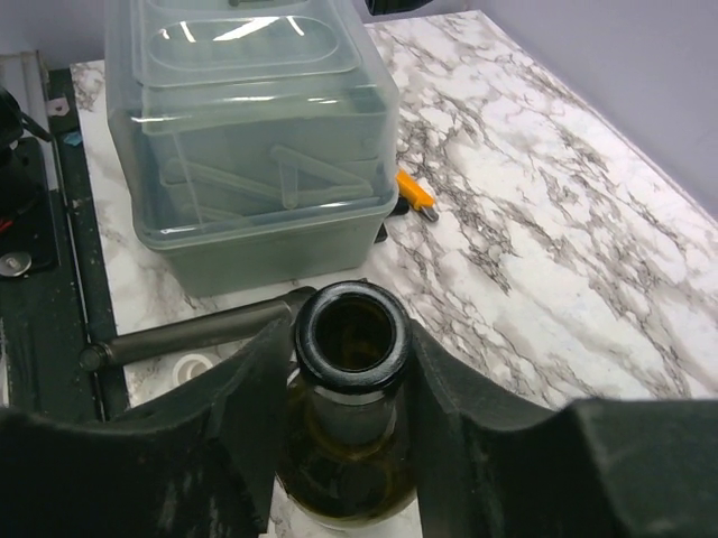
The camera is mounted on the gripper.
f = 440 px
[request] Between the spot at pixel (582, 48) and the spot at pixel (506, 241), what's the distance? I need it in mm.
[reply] 398 mm
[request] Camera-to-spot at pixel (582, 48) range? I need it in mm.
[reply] 680 mm
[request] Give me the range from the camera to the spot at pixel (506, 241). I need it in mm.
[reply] 512 mm
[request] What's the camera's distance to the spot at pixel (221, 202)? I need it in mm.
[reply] 326 mm
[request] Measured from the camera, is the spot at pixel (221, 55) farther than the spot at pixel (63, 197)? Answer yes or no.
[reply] No
